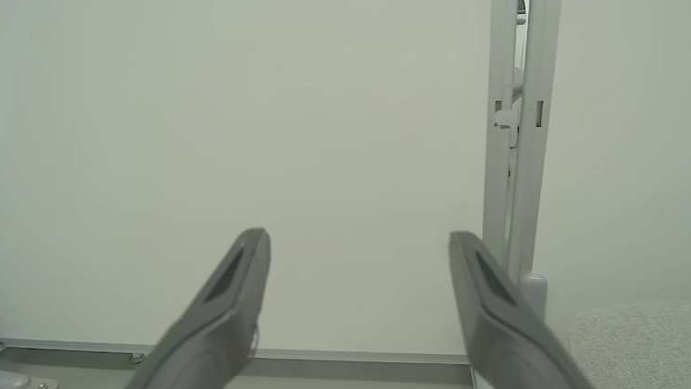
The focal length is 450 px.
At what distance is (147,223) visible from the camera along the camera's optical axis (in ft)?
2.450

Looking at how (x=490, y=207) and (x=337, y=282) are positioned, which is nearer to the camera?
(x=490, y=207)

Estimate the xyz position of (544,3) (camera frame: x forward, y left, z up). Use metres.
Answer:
(0.574, -0.251, 0.242)

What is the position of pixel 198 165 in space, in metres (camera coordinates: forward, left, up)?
(0.701, 0.229, 0.044)

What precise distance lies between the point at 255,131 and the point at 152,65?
0.177 meters

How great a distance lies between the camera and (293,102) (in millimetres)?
652

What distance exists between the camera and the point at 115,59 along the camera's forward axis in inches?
26.04

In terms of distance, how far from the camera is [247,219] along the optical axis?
0.719m

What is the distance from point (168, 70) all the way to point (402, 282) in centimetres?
48.0

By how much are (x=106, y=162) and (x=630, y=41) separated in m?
0.773

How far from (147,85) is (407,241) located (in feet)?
1.497

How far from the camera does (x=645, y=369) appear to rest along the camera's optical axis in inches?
13.28

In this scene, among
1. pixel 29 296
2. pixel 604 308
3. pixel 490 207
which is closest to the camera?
pixel 604 308

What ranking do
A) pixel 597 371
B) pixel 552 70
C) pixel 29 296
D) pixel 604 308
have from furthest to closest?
pixel 29 296 → pixel 552 70 → pixel 604 308 → pixel 597 371

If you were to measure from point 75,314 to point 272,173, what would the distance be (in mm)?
494

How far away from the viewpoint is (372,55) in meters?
0.619

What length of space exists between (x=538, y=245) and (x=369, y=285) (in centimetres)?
26.6

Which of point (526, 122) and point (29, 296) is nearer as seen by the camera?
point (526, 122)

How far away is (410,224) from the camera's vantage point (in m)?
0.690

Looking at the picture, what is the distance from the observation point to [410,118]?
639mm

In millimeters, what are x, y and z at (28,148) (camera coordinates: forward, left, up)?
(729, 522, 76)

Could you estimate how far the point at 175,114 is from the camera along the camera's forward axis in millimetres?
679

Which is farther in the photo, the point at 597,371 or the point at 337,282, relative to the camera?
the point at 337,282
